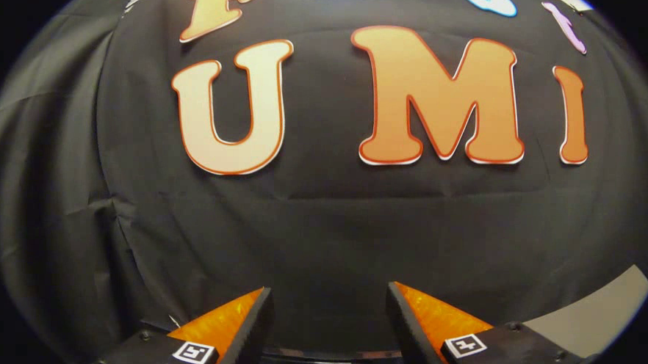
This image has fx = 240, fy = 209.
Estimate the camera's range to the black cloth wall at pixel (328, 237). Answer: 0.48 m.
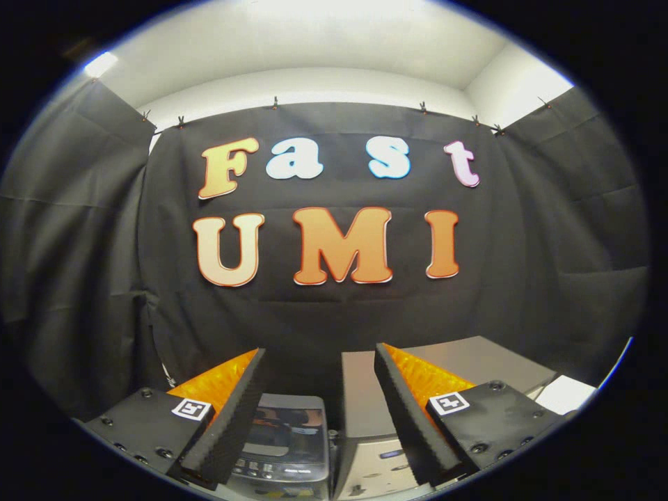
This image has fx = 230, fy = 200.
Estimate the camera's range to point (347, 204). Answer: 0.83 m.
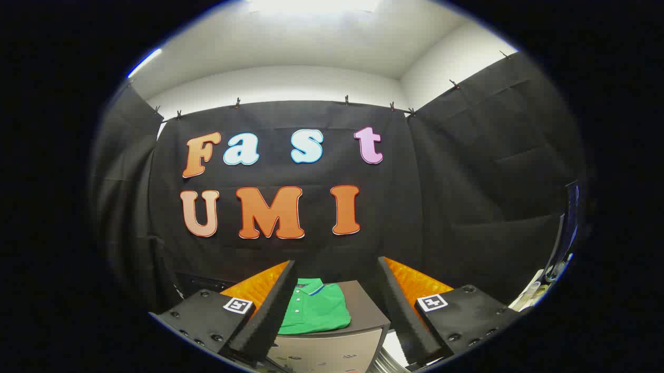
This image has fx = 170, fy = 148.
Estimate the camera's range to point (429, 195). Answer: 1.06 m.
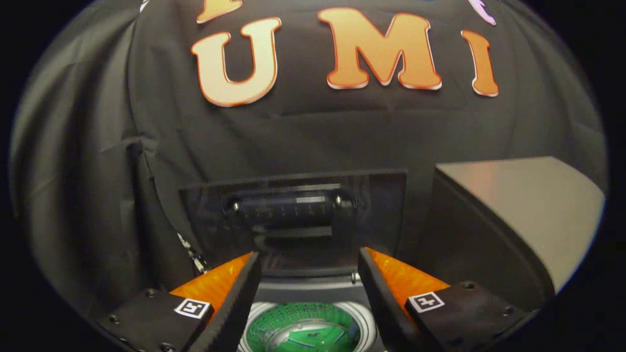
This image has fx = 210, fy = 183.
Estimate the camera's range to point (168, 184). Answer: 0.64 m.
